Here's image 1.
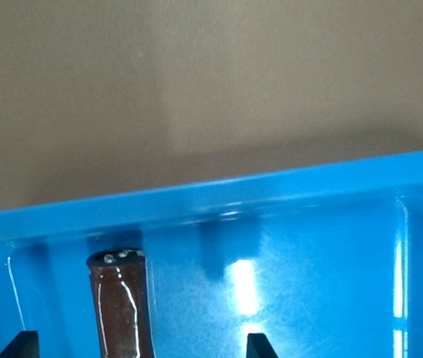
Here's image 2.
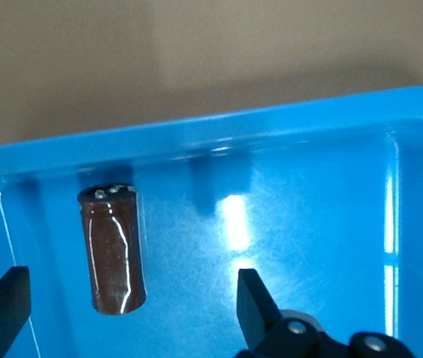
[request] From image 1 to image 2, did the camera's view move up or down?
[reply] Down.
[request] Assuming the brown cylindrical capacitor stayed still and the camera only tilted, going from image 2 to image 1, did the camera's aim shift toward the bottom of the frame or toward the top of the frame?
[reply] Toward the top of the frame.
